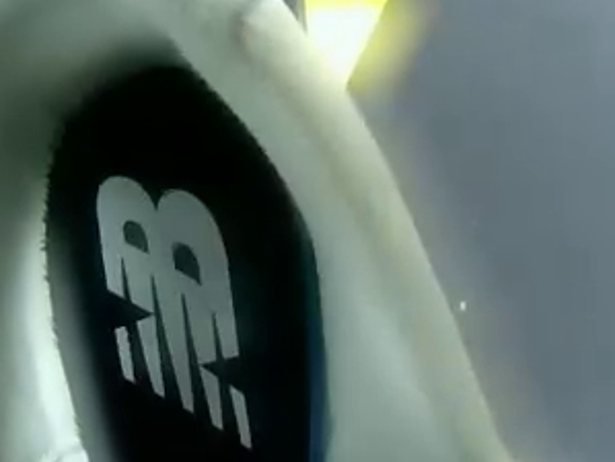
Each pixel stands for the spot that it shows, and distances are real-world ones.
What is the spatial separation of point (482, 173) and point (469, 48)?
0.150 feet

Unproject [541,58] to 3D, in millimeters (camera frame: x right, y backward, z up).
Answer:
(89, -139, 70)

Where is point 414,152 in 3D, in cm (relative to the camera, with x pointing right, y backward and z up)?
(3.3, -13.0, 2.5)

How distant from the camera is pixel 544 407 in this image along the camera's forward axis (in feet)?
0.41

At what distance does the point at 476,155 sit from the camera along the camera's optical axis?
132 millimetres

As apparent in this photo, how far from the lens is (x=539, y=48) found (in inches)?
5.50

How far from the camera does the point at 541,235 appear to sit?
0.431 ft

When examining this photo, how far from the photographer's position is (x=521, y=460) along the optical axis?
0.12 meters

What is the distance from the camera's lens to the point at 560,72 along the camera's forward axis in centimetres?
14.0

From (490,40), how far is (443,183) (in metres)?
0.06

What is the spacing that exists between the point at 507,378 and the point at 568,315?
33 mm

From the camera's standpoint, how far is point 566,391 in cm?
12.8

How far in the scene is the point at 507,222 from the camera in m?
0.13

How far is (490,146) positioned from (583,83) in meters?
0.06

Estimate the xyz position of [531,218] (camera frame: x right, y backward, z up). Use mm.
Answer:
(75, -132, 7)

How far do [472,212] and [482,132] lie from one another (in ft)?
0.09

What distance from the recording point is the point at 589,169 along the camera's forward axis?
13.7 centimetres

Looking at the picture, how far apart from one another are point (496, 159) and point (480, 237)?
0.03 meters
